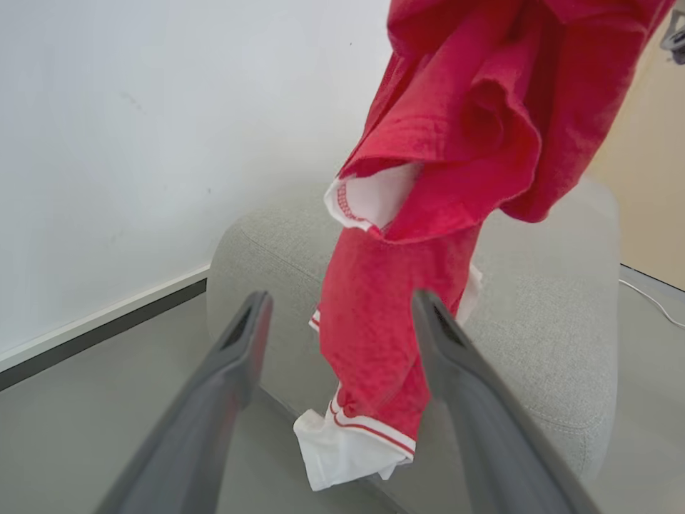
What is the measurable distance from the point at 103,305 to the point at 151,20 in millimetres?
496

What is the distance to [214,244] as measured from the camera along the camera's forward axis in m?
0.81

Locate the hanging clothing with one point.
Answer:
(433, 128)

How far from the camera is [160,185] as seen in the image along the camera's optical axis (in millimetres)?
639

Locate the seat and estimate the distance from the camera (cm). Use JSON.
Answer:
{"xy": [546, 322], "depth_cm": 41.1}

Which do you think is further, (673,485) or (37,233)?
(673,485)

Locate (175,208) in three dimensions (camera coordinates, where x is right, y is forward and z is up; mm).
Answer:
(-330, 684, 97)

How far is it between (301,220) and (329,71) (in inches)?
20.58

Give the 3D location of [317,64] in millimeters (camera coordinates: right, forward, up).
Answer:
(-56, 817, 446)

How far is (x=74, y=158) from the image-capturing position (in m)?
0.51

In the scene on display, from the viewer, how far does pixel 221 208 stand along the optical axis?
0.78 meters

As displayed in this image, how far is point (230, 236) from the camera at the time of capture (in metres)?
0.52

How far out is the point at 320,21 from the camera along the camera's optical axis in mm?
764

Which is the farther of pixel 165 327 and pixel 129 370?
pixel 165 327

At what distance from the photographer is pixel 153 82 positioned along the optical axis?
1.813 ft

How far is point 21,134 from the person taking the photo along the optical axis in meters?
0.44

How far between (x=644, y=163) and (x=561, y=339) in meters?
1.25

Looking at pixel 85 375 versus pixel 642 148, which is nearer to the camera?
pixel 85 375

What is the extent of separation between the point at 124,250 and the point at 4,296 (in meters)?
0.19
